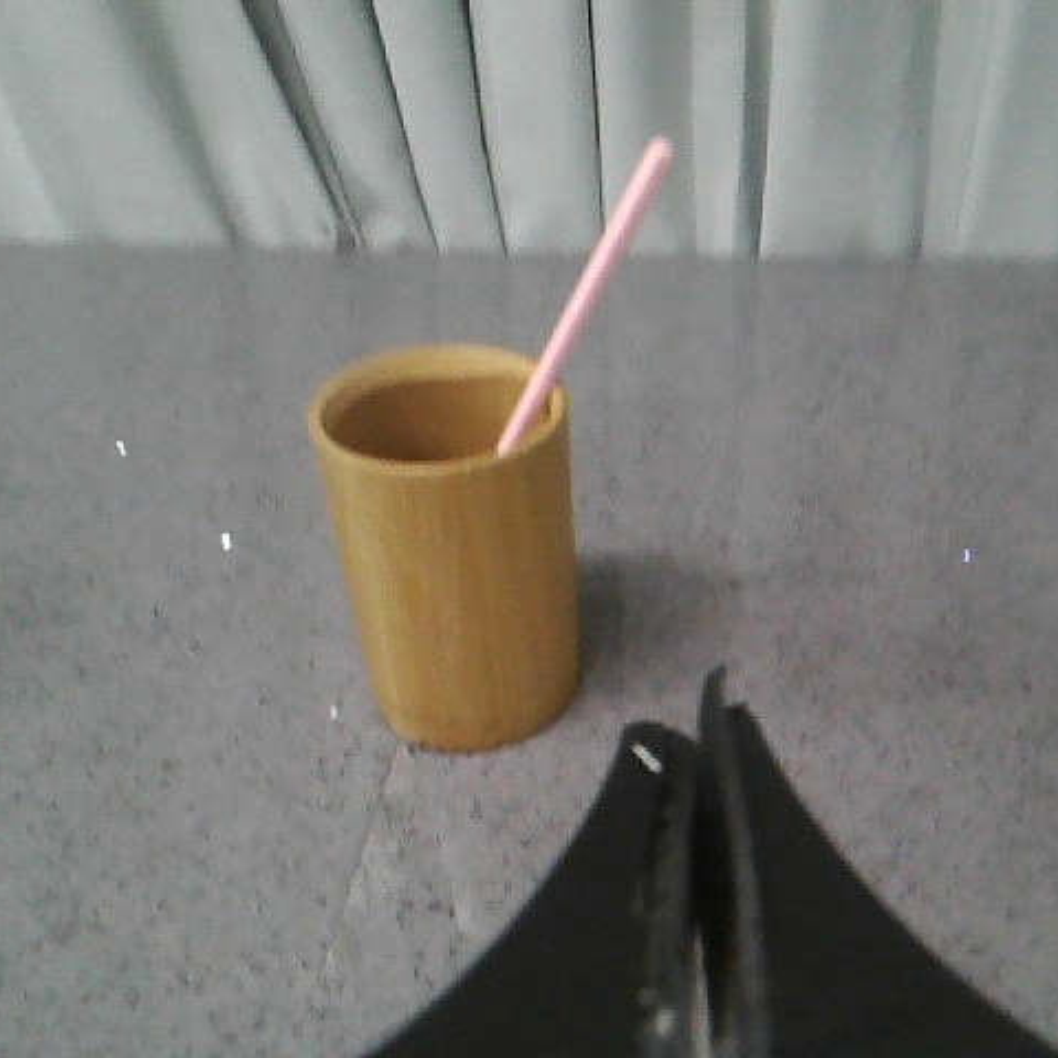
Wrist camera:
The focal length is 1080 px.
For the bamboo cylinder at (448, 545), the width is 76 mm.
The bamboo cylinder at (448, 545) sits 338 mm from the camera.
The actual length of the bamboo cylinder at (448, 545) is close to 145 mm.
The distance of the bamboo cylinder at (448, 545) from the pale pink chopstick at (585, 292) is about 91 mm.
